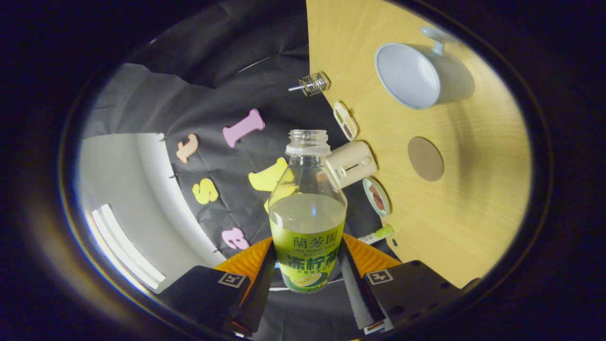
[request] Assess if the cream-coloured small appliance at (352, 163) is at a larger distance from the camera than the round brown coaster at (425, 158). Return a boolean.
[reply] True
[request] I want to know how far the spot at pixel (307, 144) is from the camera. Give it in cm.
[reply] 10.2cm.
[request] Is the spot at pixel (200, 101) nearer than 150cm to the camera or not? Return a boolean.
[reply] True
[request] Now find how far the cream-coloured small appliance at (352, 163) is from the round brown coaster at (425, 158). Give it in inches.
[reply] 10.1in.
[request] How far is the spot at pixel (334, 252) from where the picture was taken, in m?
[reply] 0.111m.
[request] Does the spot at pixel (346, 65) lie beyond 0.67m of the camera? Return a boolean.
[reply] False
